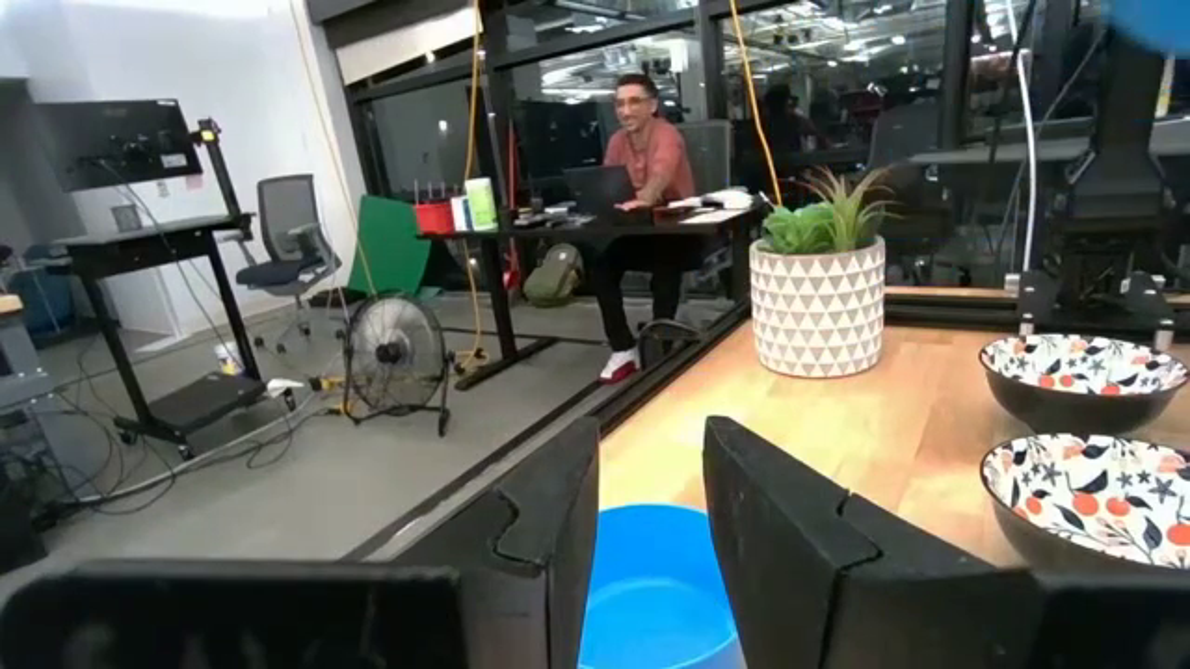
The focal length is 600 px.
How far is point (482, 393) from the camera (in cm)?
287.7
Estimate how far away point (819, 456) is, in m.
0.47
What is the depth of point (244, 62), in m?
3.84
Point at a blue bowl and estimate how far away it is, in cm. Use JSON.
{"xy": [659, 625], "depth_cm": 32.8}
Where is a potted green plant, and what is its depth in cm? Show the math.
Position in the image: (820, 249)
Edge pixels: (751, 271), (883, 275)
Apparent size = sqrt((883 - 751)**2 + (275 - 271)**2) = 132 px
Real size ~ 12.5 cm
Distance from the camera = focal length * real size / apparent size = 600 * 12.5 / 132 = 56.8 cm
